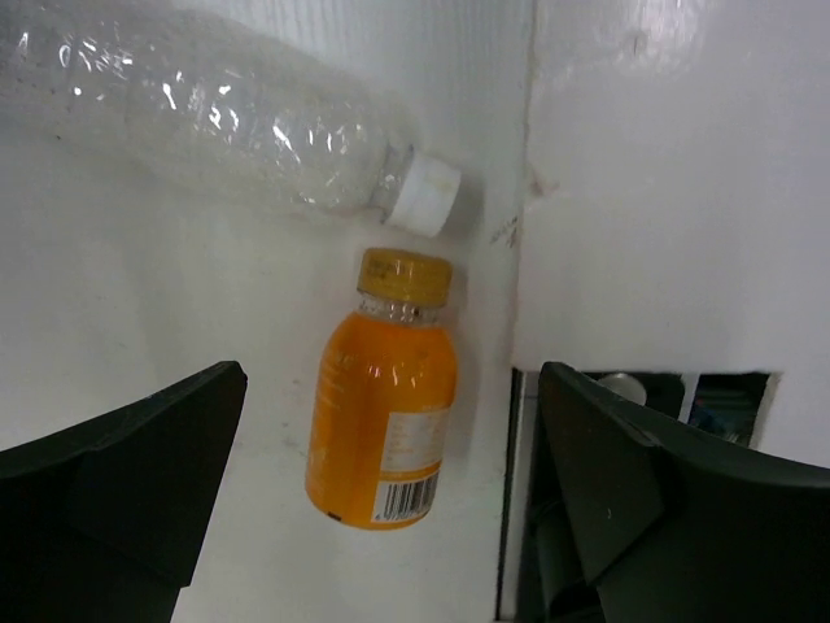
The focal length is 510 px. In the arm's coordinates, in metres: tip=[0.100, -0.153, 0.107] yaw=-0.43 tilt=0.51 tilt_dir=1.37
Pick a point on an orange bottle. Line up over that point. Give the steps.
Orange bottle: pixel (385, 415)
Where the gripper would land: (423, 298)
Error right in the picture: about -0.013 m
Error up in the picture: about -0.041 m
Picture right, in the arm's axes = (cos(yaw), sin(yaw)) = (cos(-0.43), sin(-0.43)) = (0.909, -0.417)
Picture up, in the arm's axes = (-sin(yaw), cos(yaw)) = (0.417, 0.909)
Move = error right * picture right + error up * picture up = -0.013 * (0.909, -0.417) + (-0.041) * (0.417, 0.909) = (-0.029, -0.032) m
Target = tip + move = (0.100, -0.153) + (-0.029, -0.032) = (0.071, -0.185) m
Distance to move = sqrt((-0.029)^2 + (-0.032)^2) = 0.043 m
Lined up before moving (within 0.02 m)? 0.043 >= 0.02, so no
